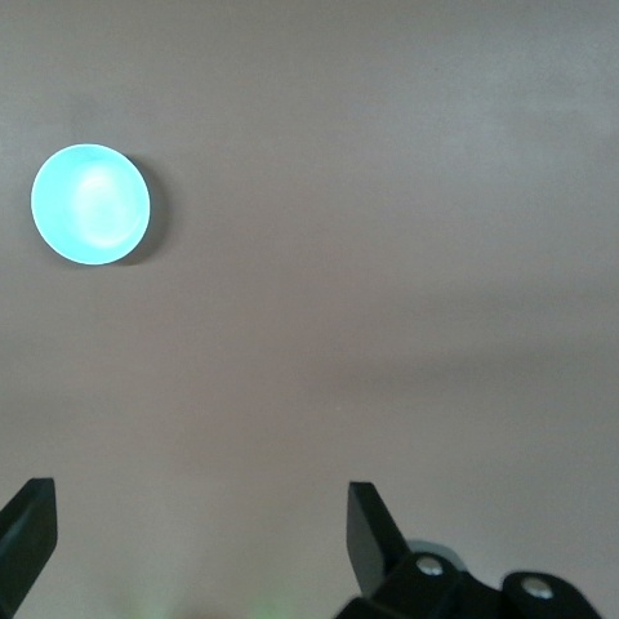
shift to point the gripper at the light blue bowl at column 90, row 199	0.146 m to the left, then 0.137 m up.
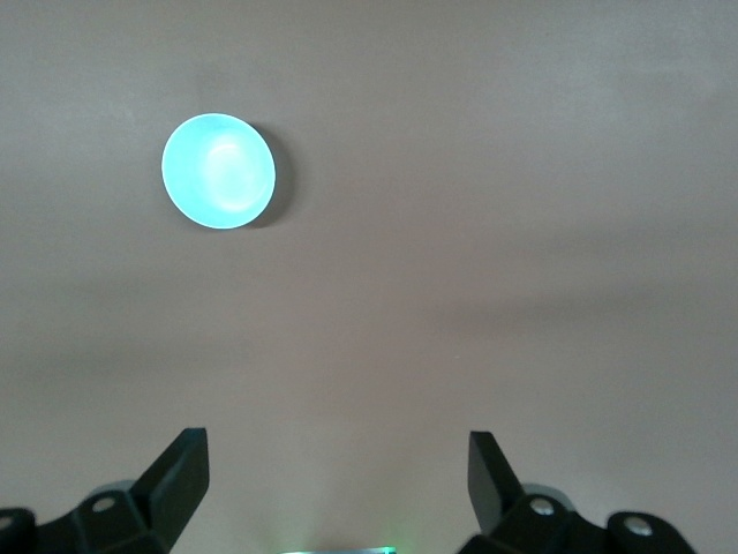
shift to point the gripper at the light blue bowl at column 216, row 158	0.163 m to the left, then 0.155 m up.
